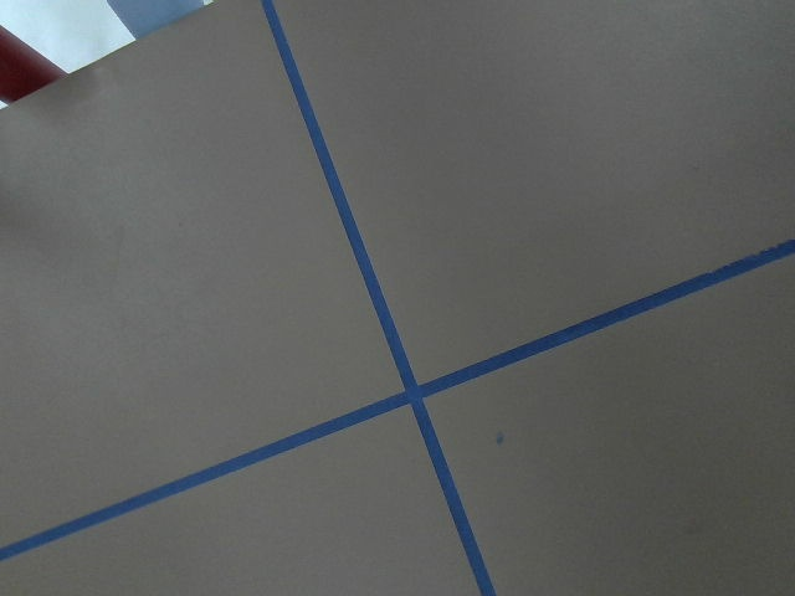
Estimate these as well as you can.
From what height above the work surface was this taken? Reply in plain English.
It's 442 millimeters up.

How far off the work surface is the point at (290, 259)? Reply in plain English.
It's 0 millimeters up.

